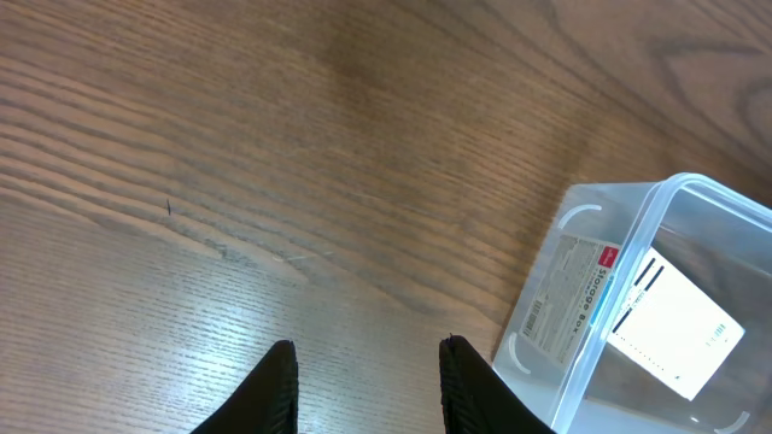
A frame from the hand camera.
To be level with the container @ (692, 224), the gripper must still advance twenty-two centimetres.
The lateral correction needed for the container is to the right.
